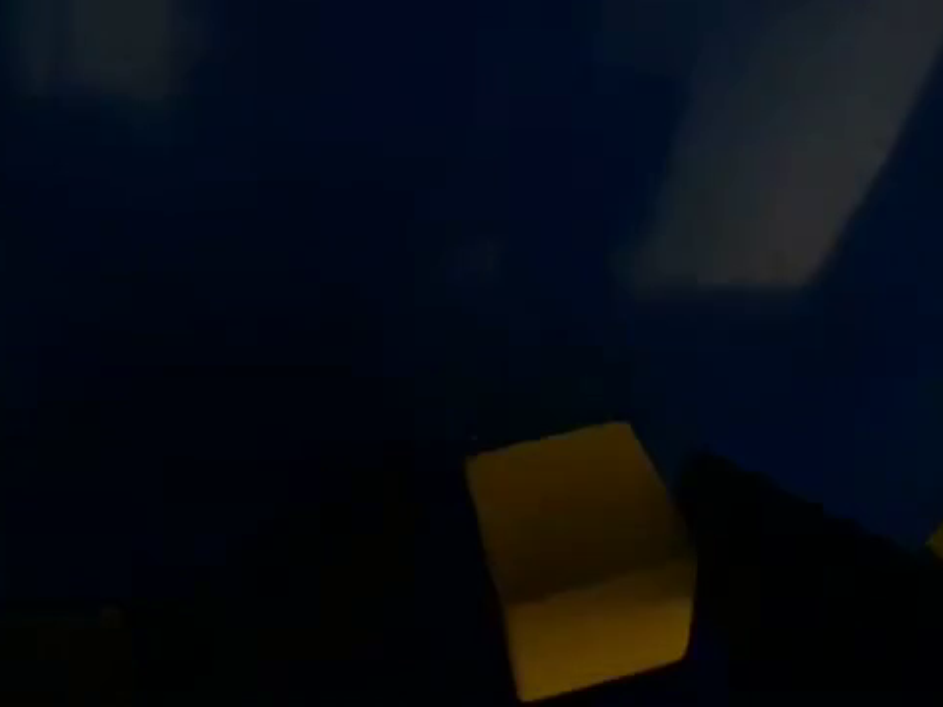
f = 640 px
- How far is the yellow block near column 584, row 537 from the end of the gripper fingers? Use a full sentence.
- The yellow block near column 584, row 537 is located 2 cm from the end effector's fingertips.
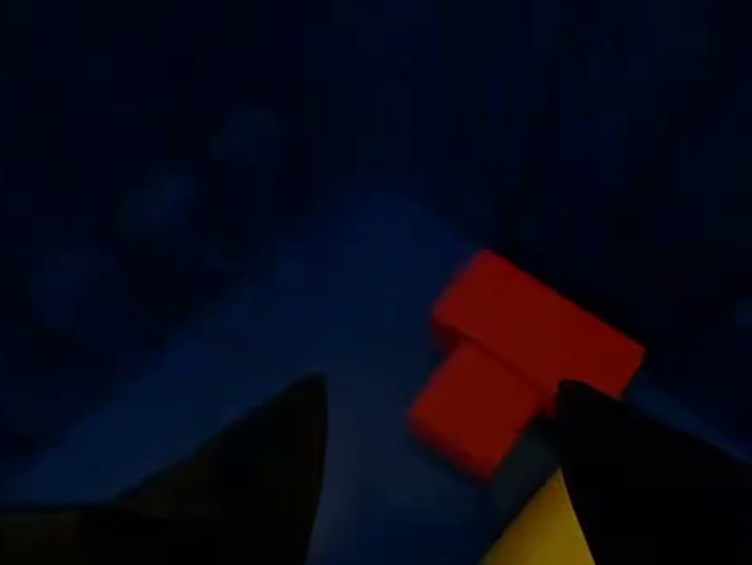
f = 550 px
- How far is the red plastic block near column 475, row 406 from the end of the gripper fingers? Use a full sentence.
- The red plastic block near column 475, row 406 is located 6 cm from the end effector's fingertips.
